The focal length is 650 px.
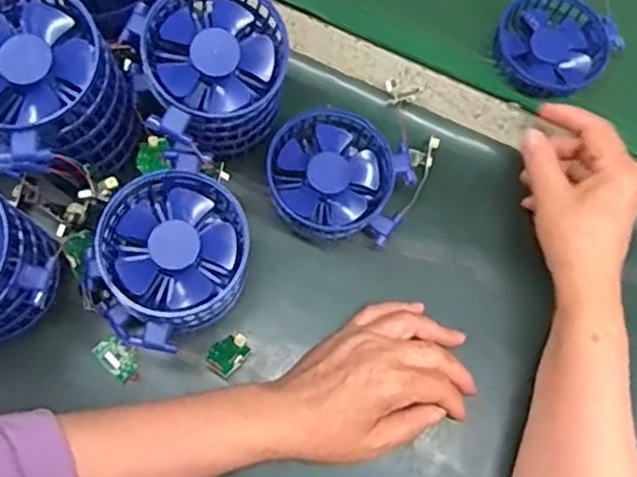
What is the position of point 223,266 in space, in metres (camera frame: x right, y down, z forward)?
(-0.061, 0.018, 0.417)

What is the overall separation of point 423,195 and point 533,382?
15.7 cm

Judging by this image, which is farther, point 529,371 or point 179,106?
point 529,371

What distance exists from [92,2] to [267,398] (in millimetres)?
286

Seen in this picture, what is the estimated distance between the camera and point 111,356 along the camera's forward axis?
1.486 feet

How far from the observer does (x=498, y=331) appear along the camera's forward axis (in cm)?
49.4

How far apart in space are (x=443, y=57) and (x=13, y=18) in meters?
0.562

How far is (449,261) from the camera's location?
50.7cm

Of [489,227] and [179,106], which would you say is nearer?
[179,106]

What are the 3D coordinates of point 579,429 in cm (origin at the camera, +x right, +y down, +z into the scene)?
(16.3, 11.9, 42.8)

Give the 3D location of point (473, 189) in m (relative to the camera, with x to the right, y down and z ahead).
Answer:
(0.122, -0.039, 0.522)

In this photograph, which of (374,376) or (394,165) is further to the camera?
(394,165)

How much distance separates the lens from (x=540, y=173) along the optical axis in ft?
1.524

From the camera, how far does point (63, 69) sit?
38.0cm

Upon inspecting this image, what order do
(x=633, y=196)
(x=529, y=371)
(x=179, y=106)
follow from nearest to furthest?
(x=179, y=106)
(x=633, y=196)
(x=529, y=371)

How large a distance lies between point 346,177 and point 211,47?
132 mm

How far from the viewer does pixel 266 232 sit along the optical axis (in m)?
0.493

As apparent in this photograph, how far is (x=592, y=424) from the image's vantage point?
1.394ft

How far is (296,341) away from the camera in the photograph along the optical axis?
48.0 centimetres

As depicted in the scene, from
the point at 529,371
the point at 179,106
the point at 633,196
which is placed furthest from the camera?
the point at 529,371

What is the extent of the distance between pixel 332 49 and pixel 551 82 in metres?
0.179

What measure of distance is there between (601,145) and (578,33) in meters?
0.147

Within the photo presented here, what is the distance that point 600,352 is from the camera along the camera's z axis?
1.392 feet
